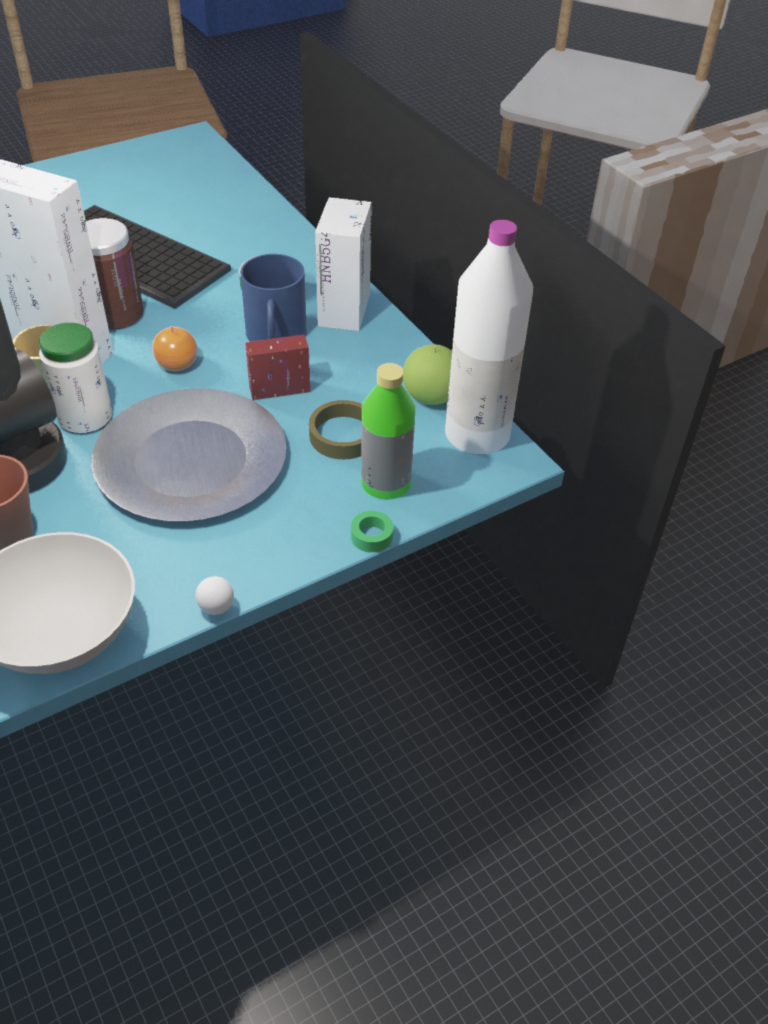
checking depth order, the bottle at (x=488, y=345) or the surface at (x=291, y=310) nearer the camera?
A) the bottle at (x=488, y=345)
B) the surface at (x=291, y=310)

A

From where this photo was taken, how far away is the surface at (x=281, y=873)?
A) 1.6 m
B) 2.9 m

A

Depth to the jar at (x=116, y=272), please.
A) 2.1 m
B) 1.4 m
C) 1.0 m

B

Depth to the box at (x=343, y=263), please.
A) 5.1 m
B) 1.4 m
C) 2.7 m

B

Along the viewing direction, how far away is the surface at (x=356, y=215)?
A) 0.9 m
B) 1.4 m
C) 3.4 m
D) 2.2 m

B

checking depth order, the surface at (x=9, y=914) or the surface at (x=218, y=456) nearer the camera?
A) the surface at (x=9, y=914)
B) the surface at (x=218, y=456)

B

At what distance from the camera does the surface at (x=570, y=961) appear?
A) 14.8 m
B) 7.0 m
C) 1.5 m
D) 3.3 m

C

